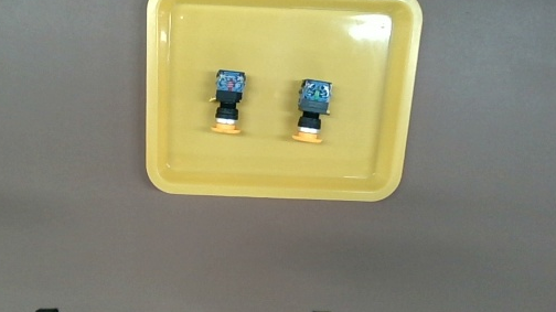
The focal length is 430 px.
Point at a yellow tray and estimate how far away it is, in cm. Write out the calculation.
Location: (351, 38)
Edges: (146, 85), (412, 96)
Size in pixels = sqrt((412 - 146)^2 + (96 - 85)^2) = 266 px
Actual size ≈ 33.4 cm
Depth = focal length * actual size / size in pixels = 430 * 33.4 / 266 = 54.0 cm
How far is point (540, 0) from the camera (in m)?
0.532
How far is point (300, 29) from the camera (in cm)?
54.1
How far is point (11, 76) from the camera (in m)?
0.554
